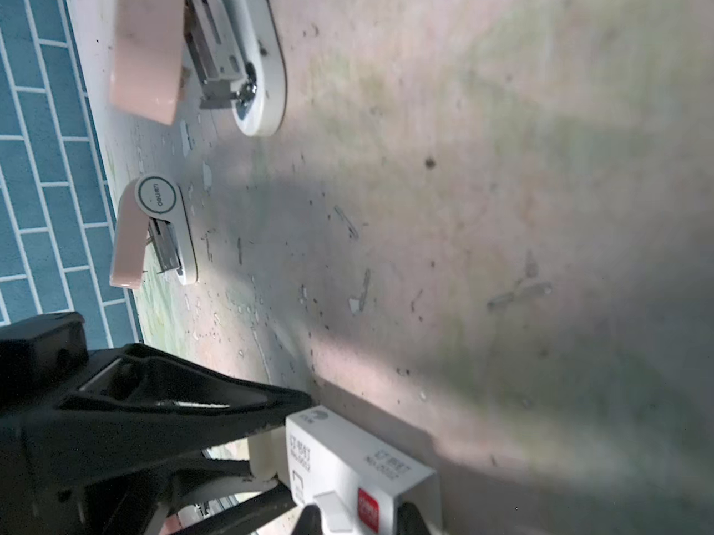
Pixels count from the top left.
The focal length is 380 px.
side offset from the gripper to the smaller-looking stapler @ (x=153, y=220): Left 0.123 m
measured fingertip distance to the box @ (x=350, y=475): 0.011 m
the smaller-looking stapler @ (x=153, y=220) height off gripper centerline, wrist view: Up 0.028 m
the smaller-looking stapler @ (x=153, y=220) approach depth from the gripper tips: 0.174 m
